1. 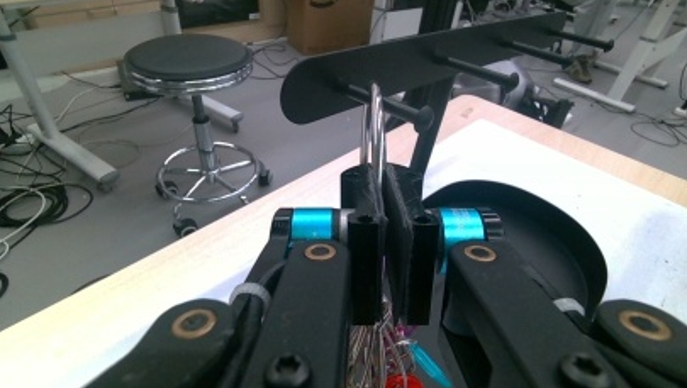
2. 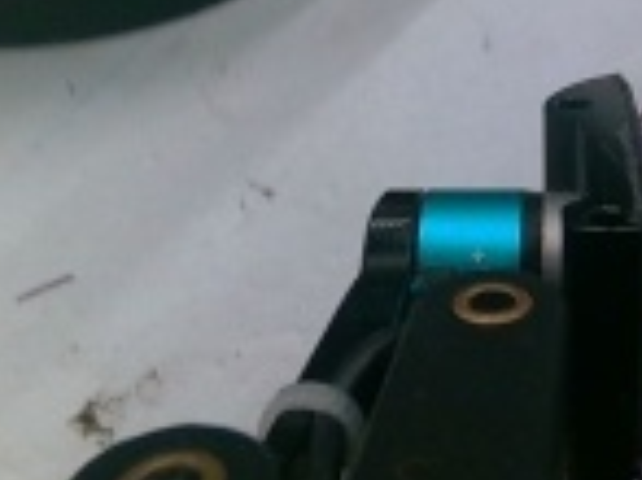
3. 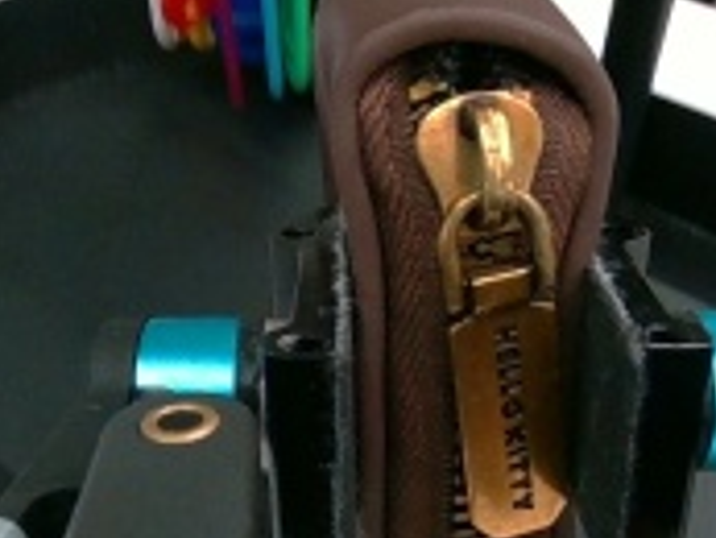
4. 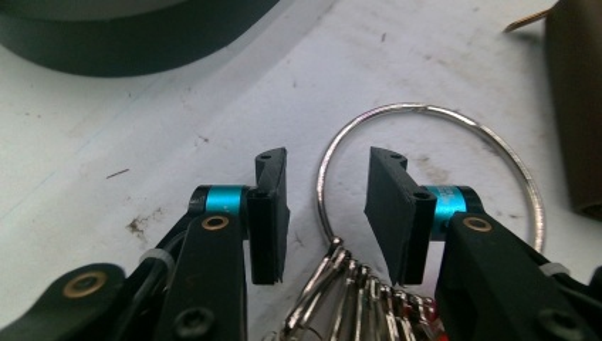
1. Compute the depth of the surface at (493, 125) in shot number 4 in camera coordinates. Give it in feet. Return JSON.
{"estimate_ft": 0.5}
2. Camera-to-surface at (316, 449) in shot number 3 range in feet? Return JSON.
{"estimate_ft": 0.3}
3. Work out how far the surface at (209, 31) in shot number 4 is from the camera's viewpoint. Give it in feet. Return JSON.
{"estimate_ft": 0.4}
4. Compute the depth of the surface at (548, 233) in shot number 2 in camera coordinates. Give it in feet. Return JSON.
{"estimate_ft": 0.3}
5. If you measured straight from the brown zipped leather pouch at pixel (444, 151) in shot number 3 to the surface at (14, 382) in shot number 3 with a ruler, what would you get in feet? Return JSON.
{"estimate_ft": 0.4}
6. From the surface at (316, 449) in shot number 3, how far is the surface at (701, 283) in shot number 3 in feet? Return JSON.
{"estimate_ft": 0.4}
